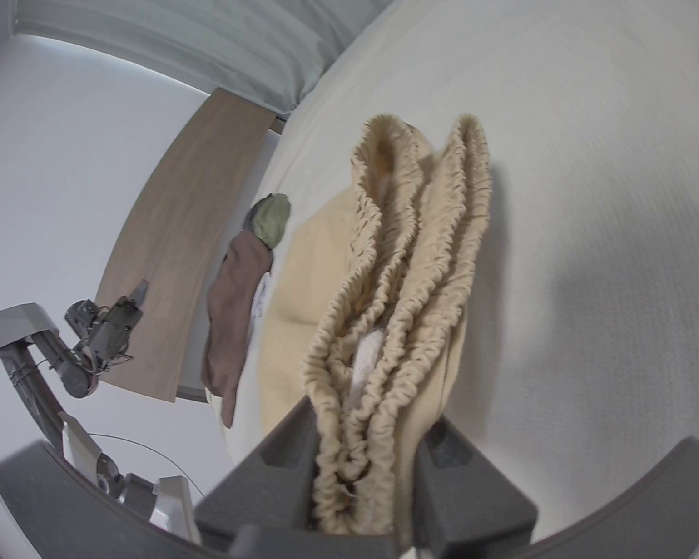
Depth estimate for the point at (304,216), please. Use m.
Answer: Around 0.363m.
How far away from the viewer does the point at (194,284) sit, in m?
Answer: Somewhere near 0.831m.
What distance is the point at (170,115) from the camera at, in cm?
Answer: Approximately 86.6cm.
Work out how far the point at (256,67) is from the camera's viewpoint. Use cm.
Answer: Somewhere near 88.2cm.
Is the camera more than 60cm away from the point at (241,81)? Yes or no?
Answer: yes
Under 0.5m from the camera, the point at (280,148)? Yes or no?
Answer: no
